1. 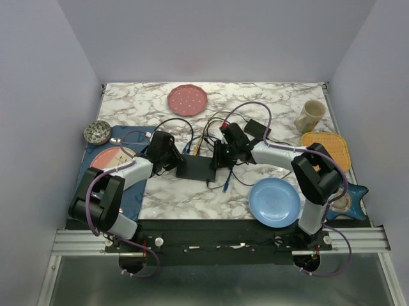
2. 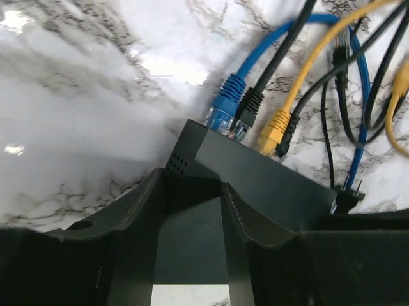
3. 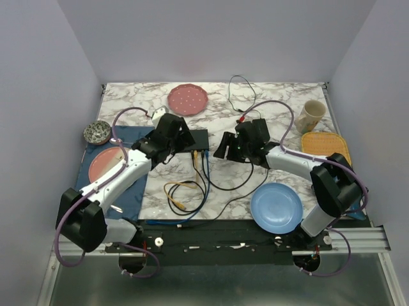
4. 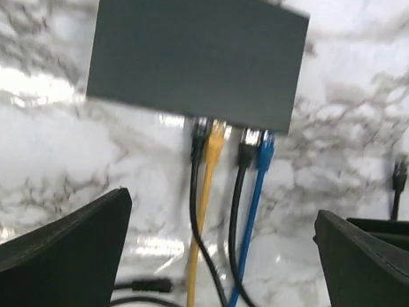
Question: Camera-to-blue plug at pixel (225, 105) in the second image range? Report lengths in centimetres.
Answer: 14.5 centimetres

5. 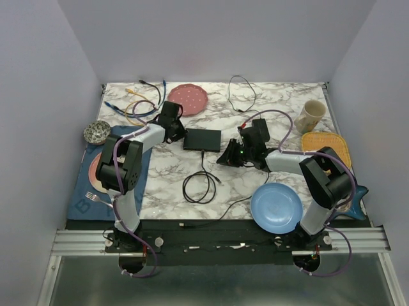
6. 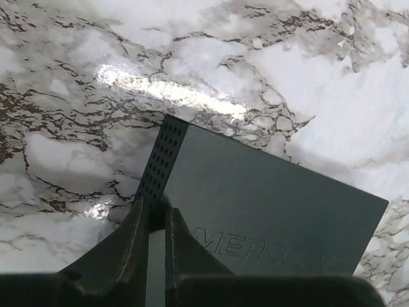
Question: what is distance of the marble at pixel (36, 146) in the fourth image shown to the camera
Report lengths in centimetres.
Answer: 24.9 centimetres

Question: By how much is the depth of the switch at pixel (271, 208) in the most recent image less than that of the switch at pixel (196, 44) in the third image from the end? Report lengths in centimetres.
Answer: 7.7 centimetres

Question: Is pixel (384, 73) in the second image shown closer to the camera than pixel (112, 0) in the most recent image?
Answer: No

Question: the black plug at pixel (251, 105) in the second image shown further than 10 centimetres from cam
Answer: Yes

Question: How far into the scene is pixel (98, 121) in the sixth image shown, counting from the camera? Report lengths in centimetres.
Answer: 14.8 centimetres

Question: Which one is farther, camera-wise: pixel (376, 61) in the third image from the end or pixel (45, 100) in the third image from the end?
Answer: Pixel (376, 61) in the third image from the end

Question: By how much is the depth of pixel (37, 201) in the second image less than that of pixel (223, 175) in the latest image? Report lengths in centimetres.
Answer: 3.3 centimetres

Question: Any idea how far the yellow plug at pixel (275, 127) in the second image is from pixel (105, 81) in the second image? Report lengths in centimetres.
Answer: 11.1 centimetres

